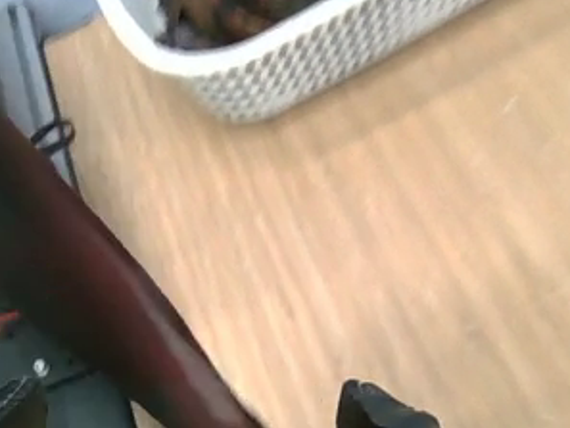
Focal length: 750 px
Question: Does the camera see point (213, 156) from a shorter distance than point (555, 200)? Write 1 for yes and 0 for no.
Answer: 0

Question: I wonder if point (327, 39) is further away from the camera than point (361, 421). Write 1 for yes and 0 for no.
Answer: 1

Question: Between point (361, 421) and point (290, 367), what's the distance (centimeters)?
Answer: ~31.5 cm

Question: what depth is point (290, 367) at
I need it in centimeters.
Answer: ~44.6 cm

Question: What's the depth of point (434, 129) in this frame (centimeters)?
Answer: ~51.9 cm

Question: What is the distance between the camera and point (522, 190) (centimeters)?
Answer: ~47.7 cm

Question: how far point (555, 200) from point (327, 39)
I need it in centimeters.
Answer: ~17.3 cm

